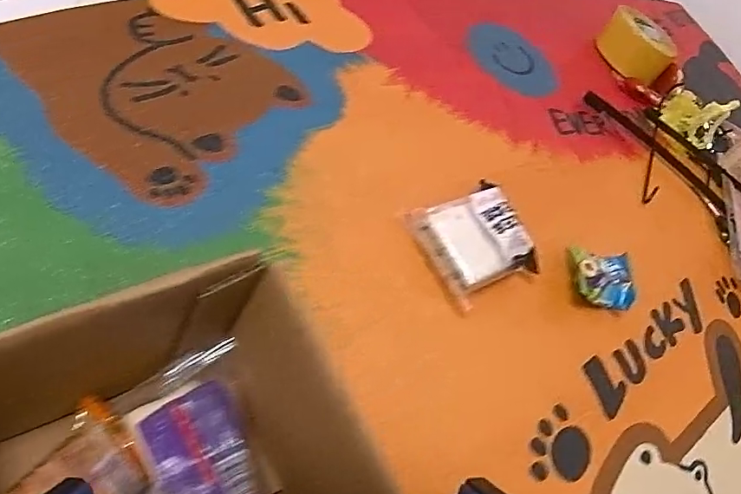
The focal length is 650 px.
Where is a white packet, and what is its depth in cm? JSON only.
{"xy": [471, 239], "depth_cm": 36.3}
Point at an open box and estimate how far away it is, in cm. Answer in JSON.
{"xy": [302, 396], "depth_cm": 23.8}
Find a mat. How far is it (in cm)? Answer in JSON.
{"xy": [370, 274], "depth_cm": 35.9}
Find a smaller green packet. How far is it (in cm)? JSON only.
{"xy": [600, 276], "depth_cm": 38.3}
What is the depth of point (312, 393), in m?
0.23
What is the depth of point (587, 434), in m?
0.36
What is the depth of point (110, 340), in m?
0.23
